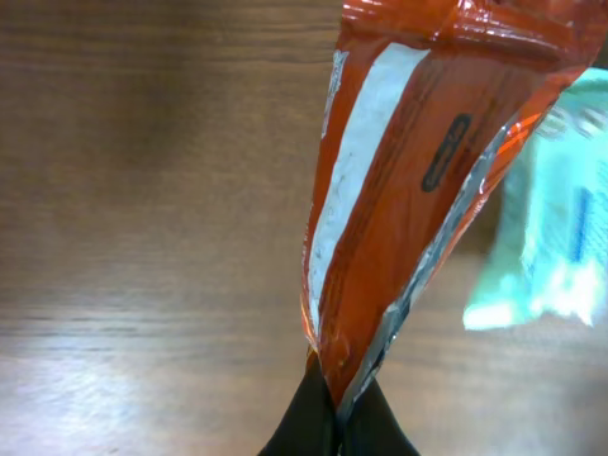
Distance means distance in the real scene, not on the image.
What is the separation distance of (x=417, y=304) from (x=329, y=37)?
15.3 cm

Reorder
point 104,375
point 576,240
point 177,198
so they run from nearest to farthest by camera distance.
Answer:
1. point 576,240
2. point 177,198
3. point 104,375

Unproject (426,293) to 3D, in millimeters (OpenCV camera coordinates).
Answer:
(70, 37, 231)

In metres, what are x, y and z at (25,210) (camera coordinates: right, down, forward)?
(-0.165, -0.010, 0.261)

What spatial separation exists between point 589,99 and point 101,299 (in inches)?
11.14

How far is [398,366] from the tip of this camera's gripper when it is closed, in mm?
165

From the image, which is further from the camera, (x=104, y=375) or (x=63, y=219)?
(x=104, y=375)

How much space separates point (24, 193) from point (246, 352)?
0.16 m

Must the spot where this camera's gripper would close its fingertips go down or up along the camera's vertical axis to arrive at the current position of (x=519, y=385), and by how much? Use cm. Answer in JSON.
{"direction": "down", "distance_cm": 6.1}

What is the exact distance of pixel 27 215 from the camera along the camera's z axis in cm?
26.2

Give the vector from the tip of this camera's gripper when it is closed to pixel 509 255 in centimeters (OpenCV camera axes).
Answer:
(8.5, -2.2, 8.4)

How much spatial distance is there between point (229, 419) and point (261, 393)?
31 millimetres

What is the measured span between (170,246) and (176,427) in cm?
12.6

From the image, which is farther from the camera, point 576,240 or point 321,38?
point 321,38

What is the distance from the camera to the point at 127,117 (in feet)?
0.78

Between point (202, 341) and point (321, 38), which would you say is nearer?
point (321, 38)

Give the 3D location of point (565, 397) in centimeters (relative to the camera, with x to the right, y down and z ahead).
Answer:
(15.7, 10.1, 23.0)

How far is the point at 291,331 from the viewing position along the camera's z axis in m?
0.25

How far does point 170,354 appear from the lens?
0.27 meters

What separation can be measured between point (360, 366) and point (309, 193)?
0.16 meters

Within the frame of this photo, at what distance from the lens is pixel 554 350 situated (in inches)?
8.87

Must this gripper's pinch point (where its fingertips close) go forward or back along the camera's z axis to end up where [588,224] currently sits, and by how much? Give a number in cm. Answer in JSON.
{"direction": "forward", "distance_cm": 6.6}

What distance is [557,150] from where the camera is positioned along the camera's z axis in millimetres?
156

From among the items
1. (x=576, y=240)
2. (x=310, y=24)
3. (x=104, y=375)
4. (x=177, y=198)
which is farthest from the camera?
(x=104, y=375)

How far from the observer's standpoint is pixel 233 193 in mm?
237

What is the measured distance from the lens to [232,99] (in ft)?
0.74

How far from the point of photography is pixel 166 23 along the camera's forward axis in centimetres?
22.1
